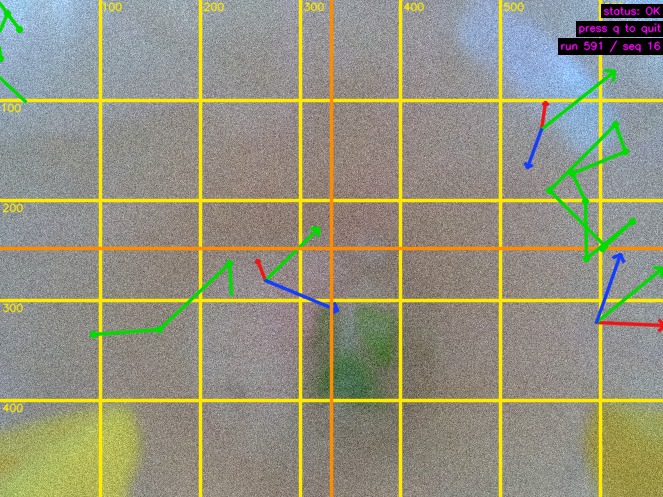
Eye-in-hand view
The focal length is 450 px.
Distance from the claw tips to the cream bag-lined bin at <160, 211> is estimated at 23.2 centimeters.
